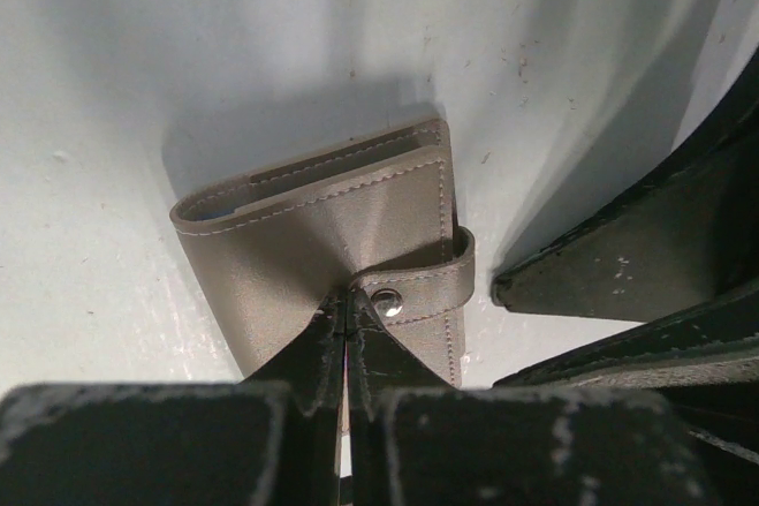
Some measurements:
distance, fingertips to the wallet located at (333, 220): 3.0 centimeters
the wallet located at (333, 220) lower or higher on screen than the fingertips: higher
